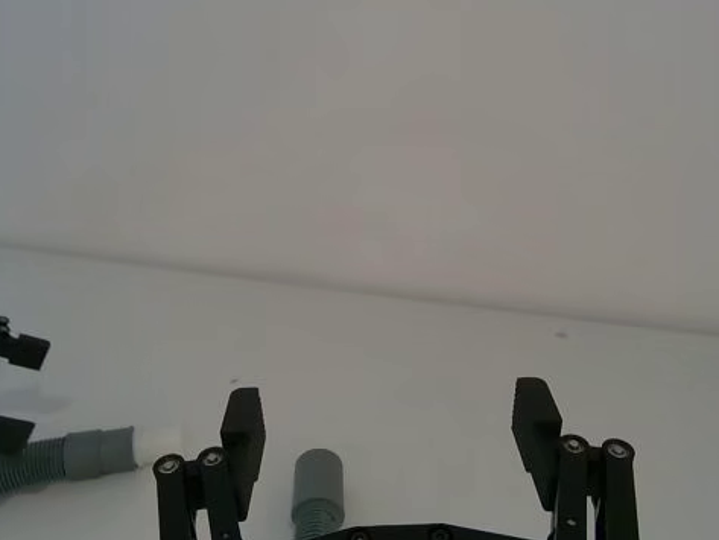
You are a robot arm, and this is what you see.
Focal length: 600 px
(1) Which is closer: pixel column 476, row 435, pixel column 689, row 517? Answer in a sentence.
Solution: When pixel column 476, row 435 and pixel column 689, row 517 are compared by distance to the camera, the closer is pixel column 689, row 517.
(2) Is pixel column 180, row 111 less than 74 cm away from where the picture was taken?
Solution: yes
(3) Is the distance from the camera to pixel column 131, row 5 smaller than the distance from the camera to pixel column 174, row 446?
Solution: no
(4) What is the Euclidean distance between pixel column 88, row 276 and pixel column 689, row 517 (centimeters)? Answer in a sentence.
Solution: The vector from pixel column 88, row 276 to pixel column 689, row 517 has a length of 51.6 cm.
(5) depth of pixel column 589, row 206
[centimeters] Tell me briefly.
Solution: The depth at pixel column 589, row 206 is 49.0 cm.
(6) what depth is pixel column 88, row 276 at
[centimeters] Answer in a sentence.
Solution: The camera sees pixel column 88, row 276 at a depth of 55.8 cm.
(7) Distance, pixel column 174, row 446 to pixel column 131, row 5 (centimeters)? Answer in a sentence.
Solution: Between pixel column 174, row 446 and pixel column 131, row 5, the distance is 34.5 cm.
